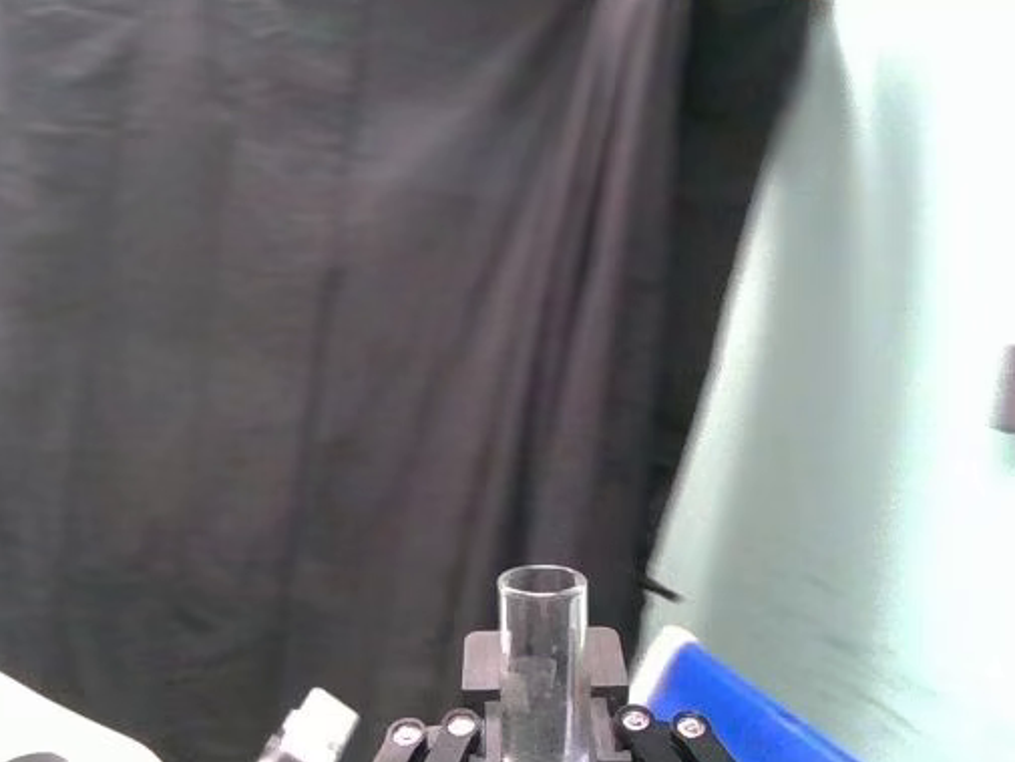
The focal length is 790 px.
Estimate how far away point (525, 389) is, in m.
1.130
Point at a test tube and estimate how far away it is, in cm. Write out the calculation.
Location: (541, 612)
Opposite edges: (500, 692), (589, 689)
Apparent size = √((589 - 500)² + (692 - 689)²) = 89 px
True size ≈ 1.7 cm
Distance = focal length · true size / apparent size = 790 · 1.7 / 89 = 15.1 cm
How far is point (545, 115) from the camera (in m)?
1.283
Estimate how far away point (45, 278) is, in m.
1.273
